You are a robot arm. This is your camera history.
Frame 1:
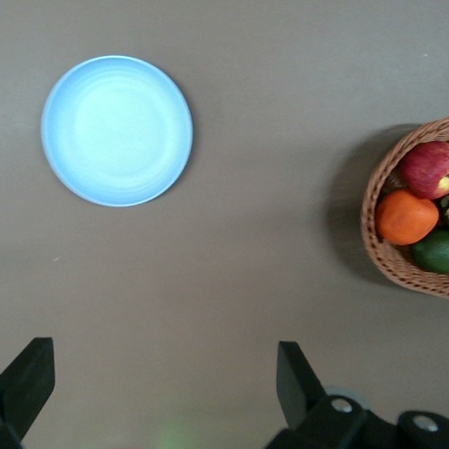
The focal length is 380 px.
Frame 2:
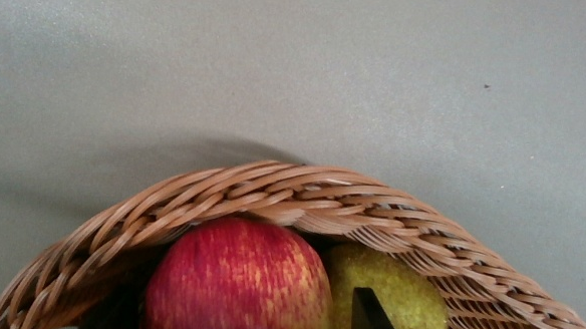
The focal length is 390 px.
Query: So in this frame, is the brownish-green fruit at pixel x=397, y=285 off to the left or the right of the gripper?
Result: Right.
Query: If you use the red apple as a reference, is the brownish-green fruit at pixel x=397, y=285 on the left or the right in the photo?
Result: Right.
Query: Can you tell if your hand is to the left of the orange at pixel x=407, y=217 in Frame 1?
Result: Yes.
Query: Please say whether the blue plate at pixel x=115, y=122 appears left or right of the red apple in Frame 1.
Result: Left.
